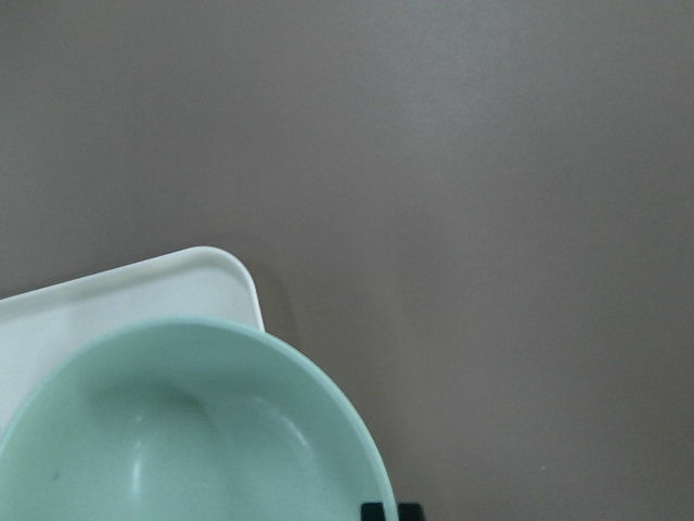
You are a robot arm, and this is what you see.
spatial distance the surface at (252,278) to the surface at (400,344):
0.100 m
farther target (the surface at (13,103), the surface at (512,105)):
The surface at (13,103)
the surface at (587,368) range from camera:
0.282 m
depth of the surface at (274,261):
0.313 m
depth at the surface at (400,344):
0.297 m
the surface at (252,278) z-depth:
0.314 m
